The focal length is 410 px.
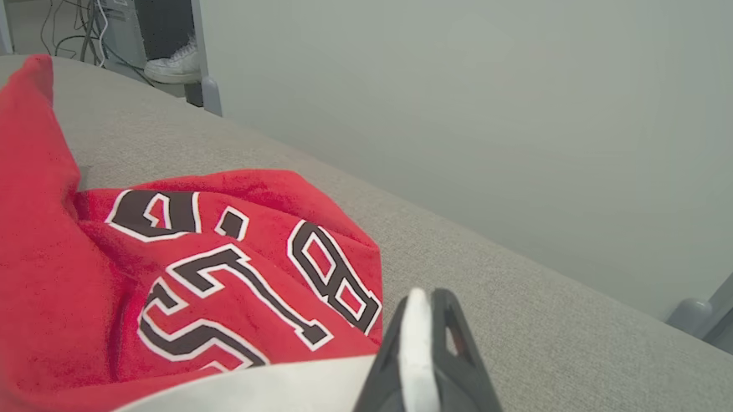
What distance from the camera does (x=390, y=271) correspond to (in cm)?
28.6

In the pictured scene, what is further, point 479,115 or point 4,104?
point 479,115

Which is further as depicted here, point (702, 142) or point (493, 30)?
point (493, 30)

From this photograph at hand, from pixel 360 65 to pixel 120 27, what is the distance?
2.956 feet

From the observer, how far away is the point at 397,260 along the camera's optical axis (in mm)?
298

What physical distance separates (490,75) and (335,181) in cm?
28.8

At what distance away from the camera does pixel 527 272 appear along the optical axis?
311 millimetres

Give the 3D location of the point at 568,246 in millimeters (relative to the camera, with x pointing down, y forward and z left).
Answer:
(59, 574, -295)

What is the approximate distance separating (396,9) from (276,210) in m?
0.46

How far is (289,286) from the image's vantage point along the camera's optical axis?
7.34 inches

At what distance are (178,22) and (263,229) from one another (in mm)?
1239

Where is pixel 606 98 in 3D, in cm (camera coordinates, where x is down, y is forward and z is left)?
(-13.0, 47.1, -28.5)

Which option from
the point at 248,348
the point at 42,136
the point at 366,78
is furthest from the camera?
the point at 366,78

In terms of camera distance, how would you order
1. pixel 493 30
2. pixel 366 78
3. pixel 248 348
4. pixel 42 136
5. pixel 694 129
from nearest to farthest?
pixel 248 348 < pixel 42 136 < pixel 694 129 < pixel 493 30 < pixel 366 78

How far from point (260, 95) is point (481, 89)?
1.394ft

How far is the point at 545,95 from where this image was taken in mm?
512

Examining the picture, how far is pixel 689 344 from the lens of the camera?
10.41 inches

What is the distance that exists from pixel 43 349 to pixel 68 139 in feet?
0.97

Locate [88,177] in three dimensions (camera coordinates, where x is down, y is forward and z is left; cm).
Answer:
(-2.0, 33.1, 20.3)

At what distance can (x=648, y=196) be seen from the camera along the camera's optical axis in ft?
1.59

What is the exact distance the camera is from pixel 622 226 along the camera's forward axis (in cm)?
51.6

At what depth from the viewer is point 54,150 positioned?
20.7 centimetres

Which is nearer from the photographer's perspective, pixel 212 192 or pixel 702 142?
pixel 212 192
